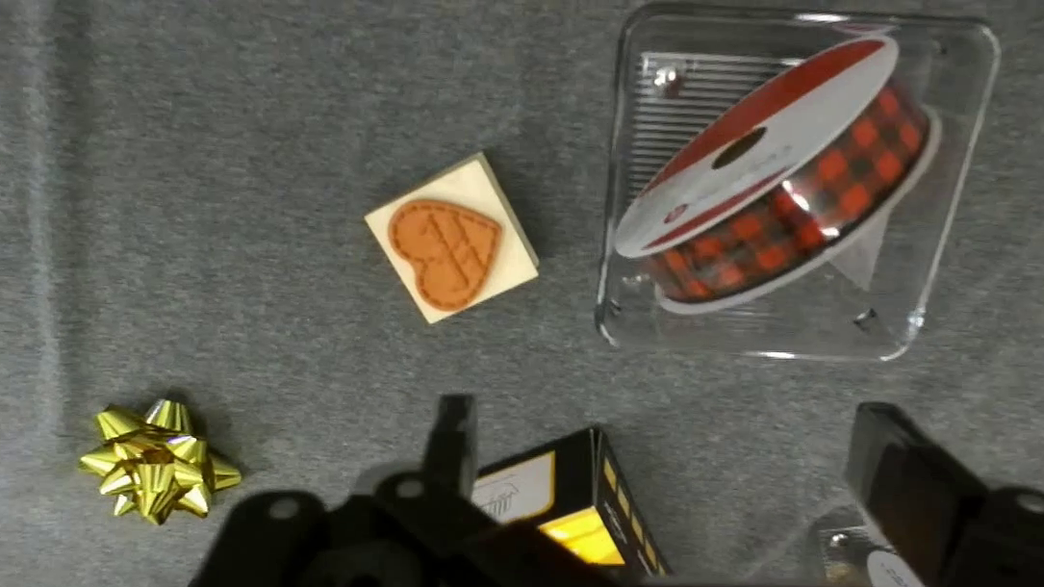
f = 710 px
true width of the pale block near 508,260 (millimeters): 53
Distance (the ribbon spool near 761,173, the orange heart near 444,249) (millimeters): 128
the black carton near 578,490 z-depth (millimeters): 289
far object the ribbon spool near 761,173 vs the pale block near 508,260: pale block
